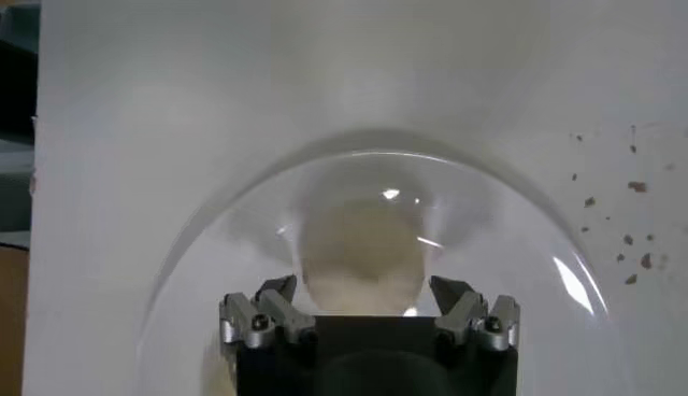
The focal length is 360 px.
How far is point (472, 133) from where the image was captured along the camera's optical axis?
27.1 cm

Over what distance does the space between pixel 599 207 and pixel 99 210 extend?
36.9cm

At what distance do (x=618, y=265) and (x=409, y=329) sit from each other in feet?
0.685

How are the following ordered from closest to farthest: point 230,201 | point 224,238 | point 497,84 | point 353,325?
1. point 353,325
2. point 224,238
3. point 230,201
4. point 497,84

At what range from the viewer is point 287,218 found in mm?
242

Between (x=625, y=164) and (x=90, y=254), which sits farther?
(x=625, y=164)

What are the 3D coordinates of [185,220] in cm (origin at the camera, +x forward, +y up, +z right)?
(25.1, -1.3, -11.5)

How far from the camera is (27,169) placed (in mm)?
743

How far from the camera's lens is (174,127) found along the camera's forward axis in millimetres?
258

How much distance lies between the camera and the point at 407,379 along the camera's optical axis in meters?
0.124

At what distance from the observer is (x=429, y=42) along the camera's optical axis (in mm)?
276

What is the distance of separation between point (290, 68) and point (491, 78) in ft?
0.510

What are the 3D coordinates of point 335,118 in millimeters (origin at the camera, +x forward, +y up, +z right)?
(265, 62, -9)

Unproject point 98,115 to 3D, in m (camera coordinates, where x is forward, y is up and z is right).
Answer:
(0.255, 0.062, -0.180)

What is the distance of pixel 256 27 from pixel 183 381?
254mm

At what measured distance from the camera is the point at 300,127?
0.863ft

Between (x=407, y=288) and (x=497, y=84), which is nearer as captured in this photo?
(x=407, y=288)

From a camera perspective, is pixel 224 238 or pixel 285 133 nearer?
pixel 224 238

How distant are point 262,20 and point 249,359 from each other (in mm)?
240

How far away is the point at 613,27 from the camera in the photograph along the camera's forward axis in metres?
0.289

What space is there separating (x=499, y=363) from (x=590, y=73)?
25.6cm

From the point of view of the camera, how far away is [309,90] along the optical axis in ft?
0.873

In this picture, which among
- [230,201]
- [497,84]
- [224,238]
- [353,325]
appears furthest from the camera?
[497,84]
